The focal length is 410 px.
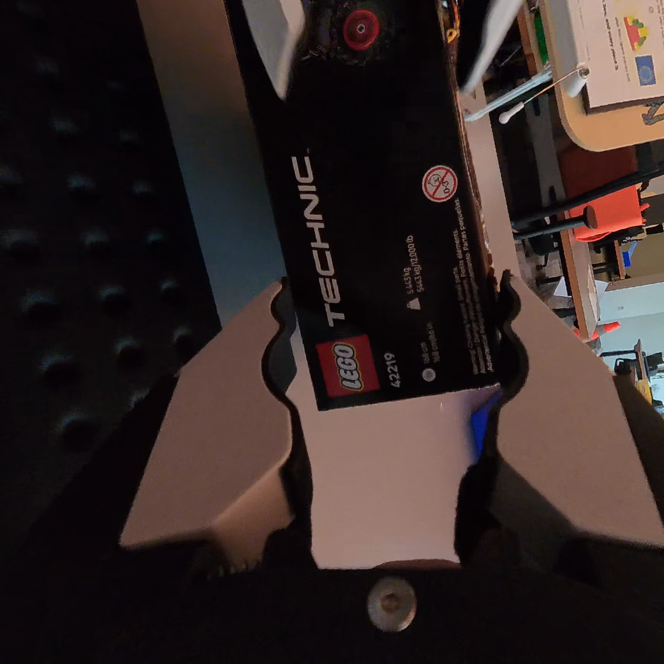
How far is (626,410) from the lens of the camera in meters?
0.073

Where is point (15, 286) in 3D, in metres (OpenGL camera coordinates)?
(-0.102, 0.016, -0.158)

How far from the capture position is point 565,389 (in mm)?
80

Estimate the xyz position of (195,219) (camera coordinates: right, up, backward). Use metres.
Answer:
(-0.068, 0.062, -0.235)

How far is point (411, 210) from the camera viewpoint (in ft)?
0.423

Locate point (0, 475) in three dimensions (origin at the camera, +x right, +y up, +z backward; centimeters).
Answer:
(-10.0, -4.4, -15.0)

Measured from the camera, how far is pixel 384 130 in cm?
12.7

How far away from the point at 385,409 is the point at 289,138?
24.9 centimetres

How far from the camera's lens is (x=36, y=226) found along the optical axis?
16.4 centimetres

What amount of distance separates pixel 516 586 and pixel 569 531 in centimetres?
1.5

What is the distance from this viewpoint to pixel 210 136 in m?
0.249

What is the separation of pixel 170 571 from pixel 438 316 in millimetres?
98

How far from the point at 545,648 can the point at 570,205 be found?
5.435ft

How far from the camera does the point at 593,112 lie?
0.402 m

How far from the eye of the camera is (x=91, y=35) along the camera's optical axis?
186 millimetres

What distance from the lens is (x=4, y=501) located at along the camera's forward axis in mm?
150

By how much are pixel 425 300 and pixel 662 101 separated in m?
0.523
